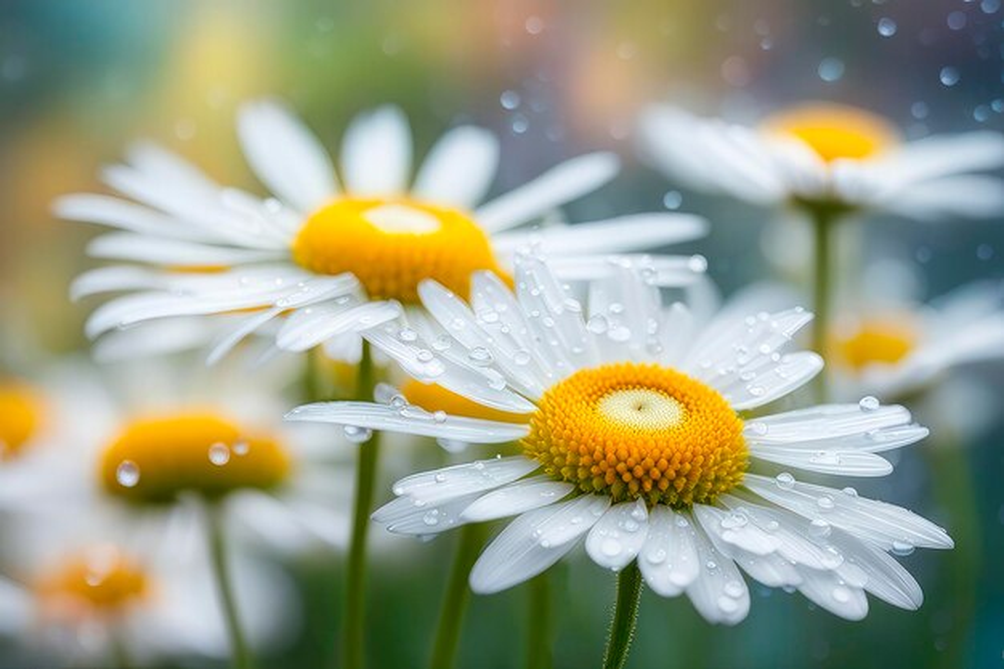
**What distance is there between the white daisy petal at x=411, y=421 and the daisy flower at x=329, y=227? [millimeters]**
Just about 44 millimeters.

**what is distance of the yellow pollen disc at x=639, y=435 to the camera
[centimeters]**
Somewhere near 16.6 centimeters.

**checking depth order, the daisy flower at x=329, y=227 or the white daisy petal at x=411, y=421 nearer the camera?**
The closer one is the white daisy petal.

